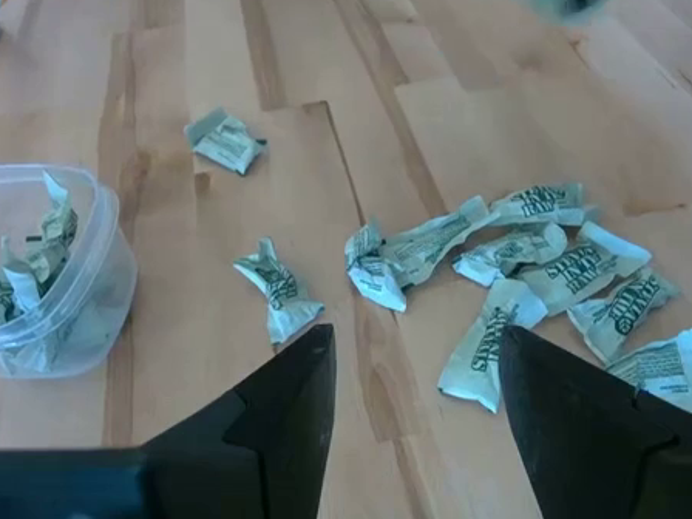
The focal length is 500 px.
point (204, 56) depth from viewpoint	37 cm
distance from point (586, 334) to point (352, 284)	11 cm
point (359, 454) depth from viewpoint	19 cm
point (470, 396) depth (from camera)	20 cm
viewer distance to point (586, 334)	21 cm
point-to-point distance point (549, 198)–point (470, 396)	11 cm
point (549, 198) distance from viewpoint	24 cm
